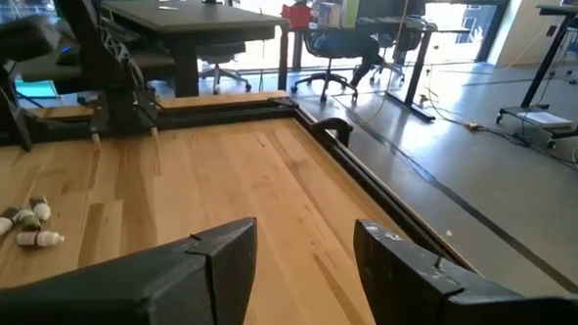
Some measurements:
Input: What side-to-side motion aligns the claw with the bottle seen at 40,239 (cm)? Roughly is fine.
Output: To line the gripper up with the bottle seen at 40,239, it needs to move 30 cm to the left.
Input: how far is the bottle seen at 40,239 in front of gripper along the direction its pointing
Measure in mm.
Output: The axial distance from the jaws to the bottle seen at 40,239 is 226 mm.
